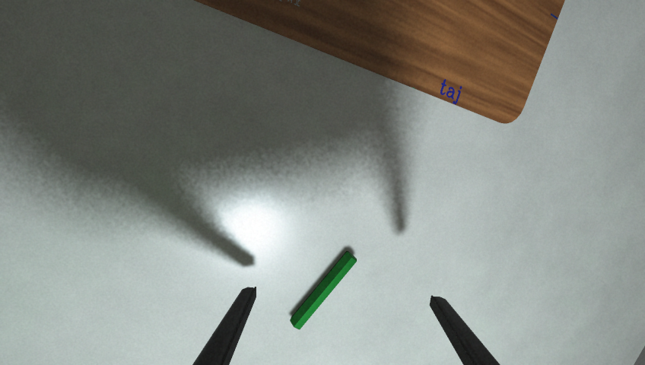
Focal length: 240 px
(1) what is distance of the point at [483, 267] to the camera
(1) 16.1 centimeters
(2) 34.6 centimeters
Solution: 1
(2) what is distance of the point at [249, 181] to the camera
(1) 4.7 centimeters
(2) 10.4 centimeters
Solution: 2
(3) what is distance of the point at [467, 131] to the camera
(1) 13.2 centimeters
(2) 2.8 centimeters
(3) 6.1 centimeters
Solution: 1
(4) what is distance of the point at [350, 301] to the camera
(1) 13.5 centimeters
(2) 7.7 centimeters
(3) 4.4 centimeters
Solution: 1
